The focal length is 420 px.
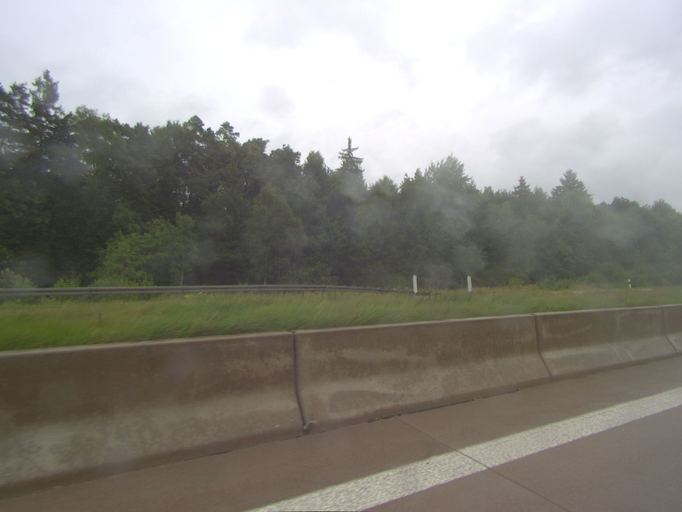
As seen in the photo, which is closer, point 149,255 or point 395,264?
point 149,255

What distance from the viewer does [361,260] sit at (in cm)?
5309

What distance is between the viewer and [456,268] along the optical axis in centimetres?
6054

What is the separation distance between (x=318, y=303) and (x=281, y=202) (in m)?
44.7

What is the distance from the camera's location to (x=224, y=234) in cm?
4975

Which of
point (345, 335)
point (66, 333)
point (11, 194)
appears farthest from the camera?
point (11, 194)

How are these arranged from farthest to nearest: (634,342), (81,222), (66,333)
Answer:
(81,222)
(634,342)
(66,333)

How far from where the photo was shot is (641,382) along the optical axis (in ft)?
17.8

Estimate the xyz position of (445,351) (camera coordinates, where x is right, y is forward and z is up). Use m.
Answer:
(1.17, 4.75, -1.03)

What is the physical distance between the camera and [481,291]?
7553mm

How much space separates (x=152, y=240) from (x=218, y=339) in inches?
1754

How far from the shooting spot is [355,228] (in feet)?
183

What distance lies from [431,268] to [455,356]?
56.0m

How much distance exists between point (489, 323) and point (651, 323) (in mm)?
4088

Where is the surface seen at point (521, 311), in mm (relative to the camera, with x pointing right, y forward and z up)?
(2398, 5681, -714)

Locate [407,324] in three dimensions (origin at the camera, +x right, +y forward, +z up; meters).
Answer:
(0.71, 4.52, -0.71)

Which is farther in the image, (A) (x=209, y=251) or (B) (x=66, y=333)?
(A) (x=209, y=251)

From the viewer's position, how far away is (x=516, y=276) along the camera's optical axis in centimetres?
4851

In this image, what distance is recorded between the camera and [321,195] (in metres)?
56.1

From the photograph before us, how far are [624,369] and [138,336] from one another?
6307 millimetres

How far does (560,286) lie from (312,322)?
7.61 metres

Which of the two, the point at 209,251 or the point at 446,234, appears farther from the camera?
the point at 446,234

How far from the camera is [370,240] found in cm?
5480
